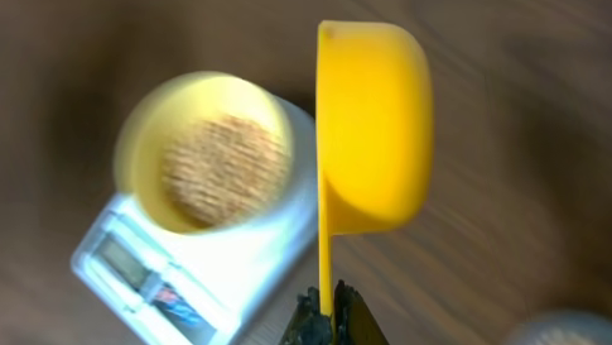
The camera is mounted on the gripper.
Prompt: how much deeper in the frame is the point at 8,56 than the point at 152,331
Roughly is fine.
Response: 16 cm

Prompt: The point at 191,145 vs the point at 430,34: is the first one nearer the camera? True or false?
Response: true

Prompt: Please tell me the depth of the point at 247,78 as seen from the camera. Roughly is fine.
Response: 40 cm

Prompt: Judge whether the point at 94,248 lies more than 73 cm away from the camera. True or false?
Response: false

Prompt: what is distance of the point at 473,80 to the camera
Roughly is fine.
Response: 35 cm

